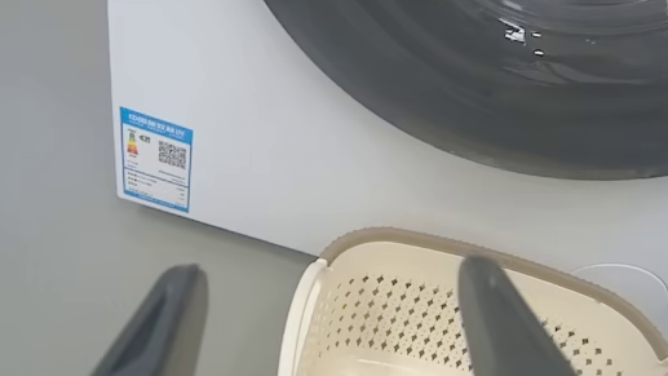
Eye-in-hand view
Q1. Estimate how far from the lens the point at 362,292 is.
A1. 51.9 cm.

Q2. Estimate how far from the lens the point at 636,166 is.
A2. 40.9 cm.

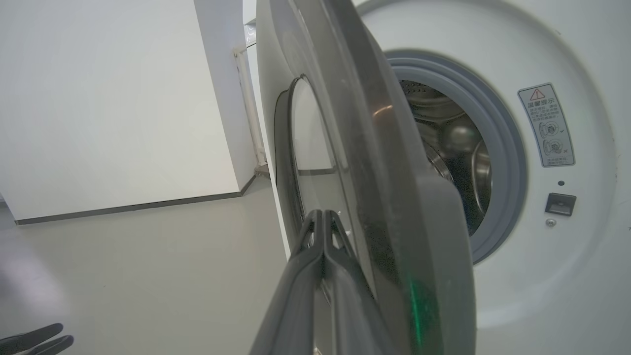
Q3. Estimate how far from the lens the point at 484,77 is.
A3. 23.3 cm.

Q4. Estimate how far from the lens the point at 77,211 is.
A4. 163.0 cm.

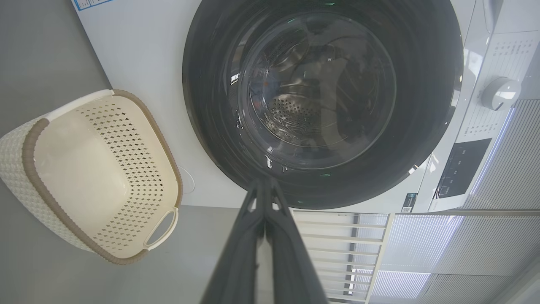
Q5. Estimate how far from the lens the point at 263,77 is.
A5. 39.6 cm.

Q6. Estimate how far from the lens the drum at 295,114 is.
A6. 42.2 cm.

